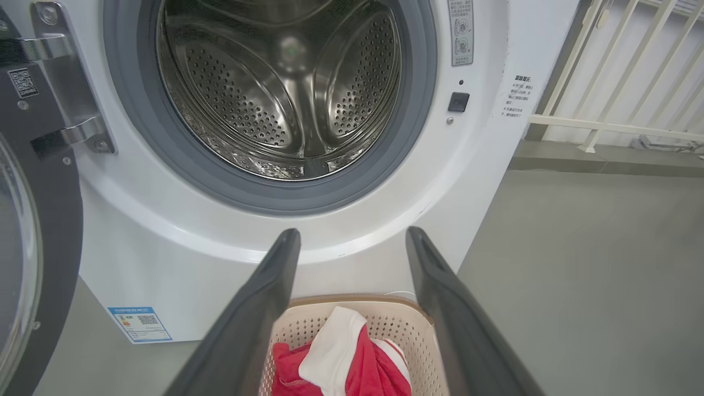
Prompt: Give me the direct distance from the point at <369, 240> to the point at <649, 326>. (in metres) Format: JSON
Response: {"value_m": 0.889}

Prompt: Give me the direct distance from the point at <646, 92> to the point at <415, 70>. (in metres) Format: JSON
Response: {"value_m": 1.751}

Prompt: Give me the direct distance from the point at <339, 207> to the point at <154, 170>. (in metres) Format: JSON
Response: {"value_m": 0.236}

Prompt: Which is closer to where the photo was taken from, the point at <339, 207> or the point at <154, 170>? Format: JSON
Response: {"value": "point at <154, 170>"}

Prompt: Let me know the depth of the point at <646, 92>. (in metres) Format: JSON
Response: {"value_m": 1.253}

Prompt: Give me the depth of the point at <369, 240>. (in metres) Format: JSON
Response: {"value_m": 0.427}

